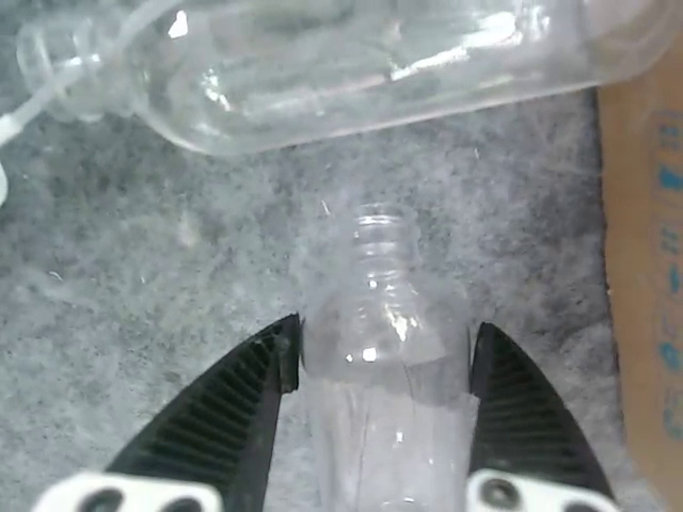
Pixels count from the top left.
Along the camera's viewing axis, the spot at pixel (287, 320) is 0.130 meters out.
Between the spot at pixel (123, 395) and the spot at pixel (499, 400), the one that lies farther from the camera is the spot at pixel (123, 395).
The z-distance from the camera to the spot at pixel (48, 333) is 0.132 meters.
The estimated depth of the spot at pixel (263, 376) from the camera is 0.110 meters.
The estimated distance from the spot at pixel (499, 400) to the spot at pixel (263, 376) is 0.052 meters.
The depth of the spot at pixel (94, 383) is 0.138 meters.
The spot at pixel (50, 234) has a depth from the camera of 0.123 meters.
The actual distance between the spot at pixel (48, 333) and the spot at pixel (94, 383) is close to 0.019 meters.
